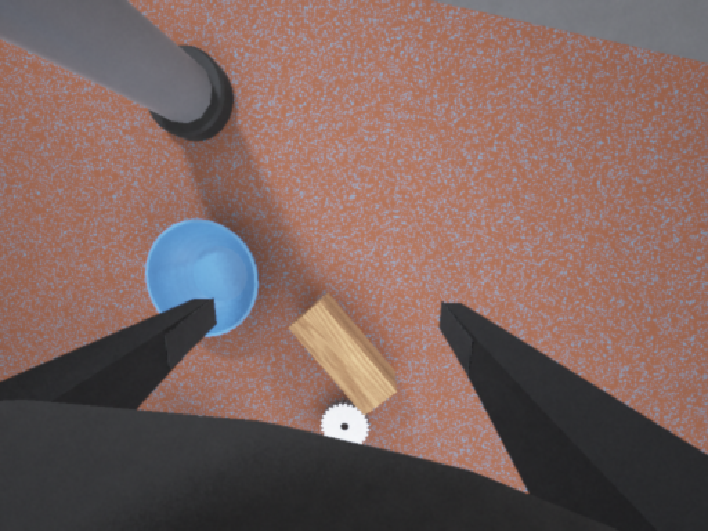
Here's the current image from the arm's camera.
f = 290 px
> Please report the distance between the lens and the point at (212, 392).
362 millimetres
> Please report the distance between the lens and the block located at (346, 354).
292 millimetres
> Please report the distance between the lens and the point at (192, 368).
360 millimetres
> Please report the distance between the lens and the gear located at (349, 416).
334 millimetres
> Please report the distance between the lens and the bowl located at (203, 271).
339 millimetres
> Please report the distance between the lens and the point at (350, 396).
297 millimetres
